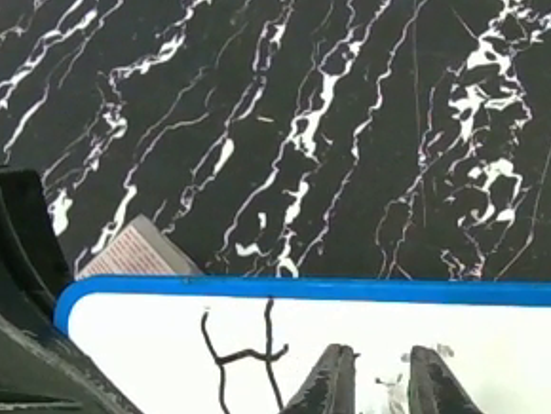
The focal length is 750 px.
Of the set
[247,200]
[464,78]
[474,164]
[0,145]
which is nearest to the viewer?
[474,164]

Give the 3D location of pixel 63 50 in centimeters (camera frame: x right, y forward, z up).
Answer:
(-16.6, 64.0, 12.3)

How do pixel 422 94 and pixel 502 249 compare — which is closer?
pixel 502 249

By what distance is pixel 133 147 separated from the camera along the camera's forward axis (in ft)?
1.77

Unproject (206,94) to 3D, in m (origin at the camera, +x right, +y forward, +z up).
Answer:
(-0.045, 0.535, 0.077)

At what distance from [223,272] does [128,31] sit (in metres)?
0.26

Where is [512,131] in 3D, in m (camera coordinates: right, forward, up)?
(0.131, 0.402, 0.042)

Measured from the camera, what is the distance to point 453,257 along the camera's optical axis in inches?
14.92

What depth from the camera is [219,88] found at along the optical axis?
0.53 metres

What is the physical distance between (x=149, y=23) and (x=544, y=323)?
0.48 m

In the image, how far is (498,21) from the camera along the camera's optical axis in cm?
44.8

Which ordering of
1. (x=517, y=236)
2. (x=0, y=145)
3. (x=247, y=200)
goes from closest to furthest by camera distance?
(x=517, y=236)
(x=247, y=200)
(x=0, y=145)

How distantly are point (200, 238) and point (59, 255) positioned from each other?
173mm

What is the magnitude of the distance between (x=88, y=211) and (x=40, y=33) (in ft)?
0.71

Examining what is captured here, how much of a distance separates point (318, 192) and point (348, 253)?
0.162 ft

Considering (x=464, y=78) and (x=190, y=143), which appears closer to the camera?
(x=464, y=78)

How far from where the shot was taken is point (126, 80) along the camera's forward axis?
58.2 cm

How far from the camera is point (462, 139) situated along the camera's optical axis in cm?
41.5

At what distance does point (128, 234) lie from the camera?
0.46m

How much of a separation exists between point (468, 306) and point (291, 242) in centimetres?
24.0

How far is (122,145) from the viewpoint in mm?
546

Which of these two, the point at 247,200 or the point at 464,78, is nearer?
the point at 464,78

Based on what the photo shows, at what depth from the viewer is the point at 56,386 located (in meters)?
0.26
